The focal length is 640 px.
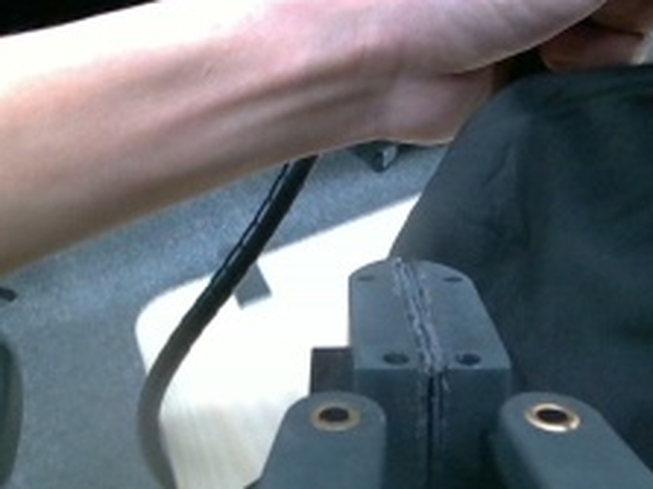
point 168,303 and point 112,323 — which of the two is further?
point 112,323

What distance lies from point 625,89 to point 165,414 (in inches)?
10.40

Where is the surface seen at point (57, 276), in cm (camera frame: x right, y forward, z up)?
(-62.5, 149.6, -7.6)

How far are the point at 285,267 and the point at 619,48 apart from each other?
24.9 cm

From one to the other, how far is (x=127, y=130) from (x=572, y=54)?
0.445 feet

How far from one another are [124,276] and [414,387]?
4.801 feet

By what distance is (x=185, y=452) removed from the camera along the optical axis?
313mm

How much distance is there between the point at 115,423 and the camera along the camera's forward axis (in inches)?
46.41

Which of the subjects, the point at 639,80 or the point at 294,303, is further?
the point at 294,303

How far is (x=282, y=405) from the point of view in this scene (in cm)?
32.7

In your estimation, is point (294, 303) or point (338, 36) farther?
point (294, 303)

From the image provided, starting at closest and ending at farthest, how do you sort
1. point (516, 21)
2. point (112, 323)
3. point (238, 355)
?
1. point (516, 21)
2. point (238, 355)
3. point (112, 323)

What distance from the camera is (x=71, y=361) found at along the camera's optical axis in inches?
51.07

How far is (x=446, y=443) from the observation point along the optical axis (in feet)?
0.270

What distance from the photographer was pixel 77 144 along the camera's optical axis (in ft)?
0.591

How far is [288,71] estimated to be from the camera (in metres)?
0.182

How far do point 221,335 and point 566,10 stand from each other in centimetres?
26.2

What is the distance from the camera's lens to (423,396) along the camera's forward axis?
0.268 feet

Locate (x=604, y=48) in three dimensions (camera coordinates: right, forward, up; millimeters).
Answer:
(86, 196, 60)

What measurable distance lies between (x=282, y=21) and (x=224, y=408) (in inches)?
8.44

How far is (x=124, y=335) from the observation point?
133.5 cm

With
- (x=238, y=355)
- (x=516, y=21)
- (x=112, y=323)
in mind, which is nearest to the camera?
(x=516, y=21)

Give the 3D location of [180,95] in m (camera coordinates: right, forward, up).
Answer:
(-0.041, 0.181, 0.041)
